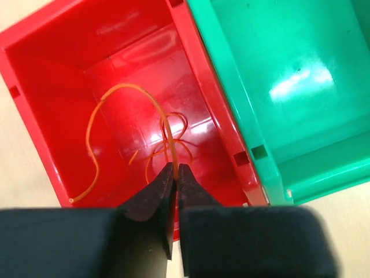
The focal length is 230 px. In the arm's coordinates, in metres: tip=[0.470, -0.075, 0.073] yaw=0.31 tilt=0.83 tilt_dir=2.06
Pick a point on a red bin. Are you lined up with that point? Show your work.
Red bin: pixel (35, 116)
Going straight down, the gripper lands at: (191, 156)
Gap right in the picture ≈ -0.084 m
Gap up in the picture ≈ 0.033 m
Picture right, in the arm's axes = (cos(yaw), sin(yaw)) = (cos(0.31), sin(0.31)) = (0.952, 0.305)
Picture up, in the arm's axes = (-sin(yaw), cos(yaw)) = (-0.305, 0.952)
Move = gap right × picture right + gap up × picture up = -0.084 × (0.952, 0.305) + 0.033 × (-0.305, 0.952) = (-0.090, 0.006) m
New position = tip + move = (0.470, -0.075) + (-0.090, 0.006) = (0.380, -0.069) m
Distance to move = √((-0.090)² + 0.006²) = 0.090 m
Lined up (within 0.02 m)? 0.090 ≥ 0.02, so no
